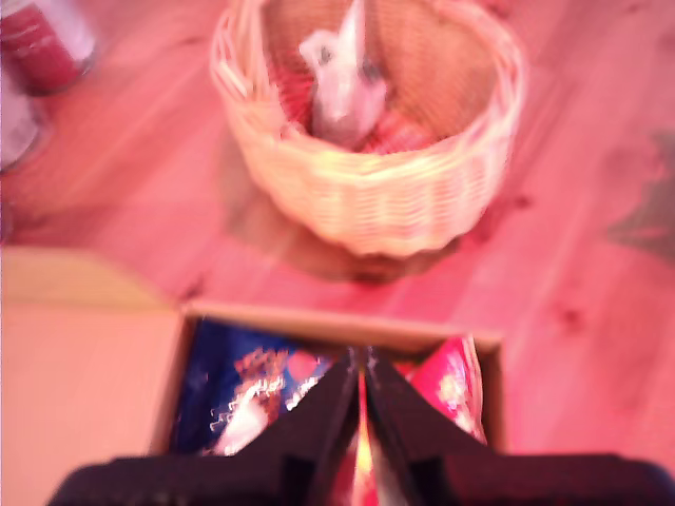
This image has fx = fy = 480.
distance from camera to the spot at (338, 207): 30.4 centimetres
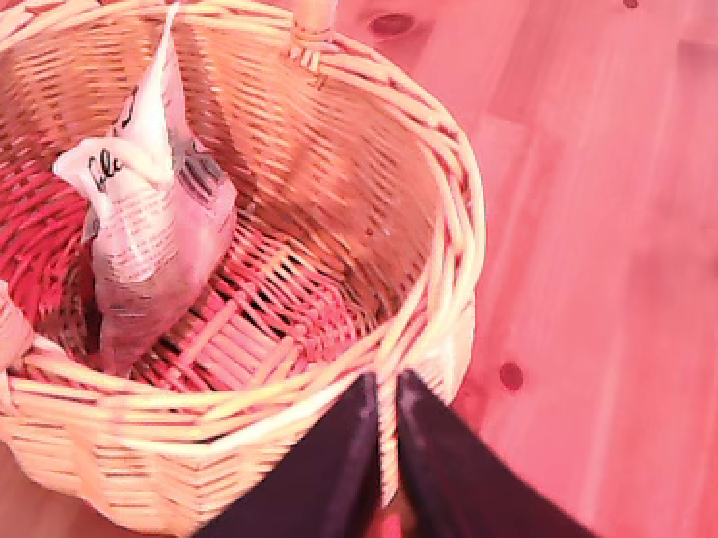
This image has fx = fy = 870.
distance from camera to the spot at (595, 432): 38.0 centimetres
